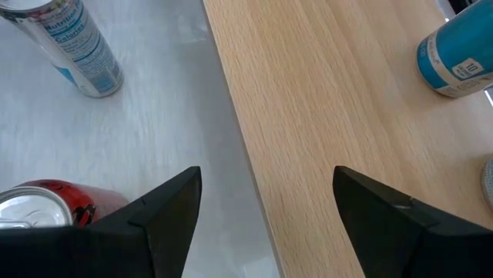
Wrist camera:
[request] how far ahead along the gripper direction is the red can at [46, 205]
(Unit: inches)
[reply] The red can at [46, 205]: 1.1 inches.
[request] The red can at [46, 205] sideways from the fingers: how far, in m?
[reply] Looks like 0.127 meters to the left.
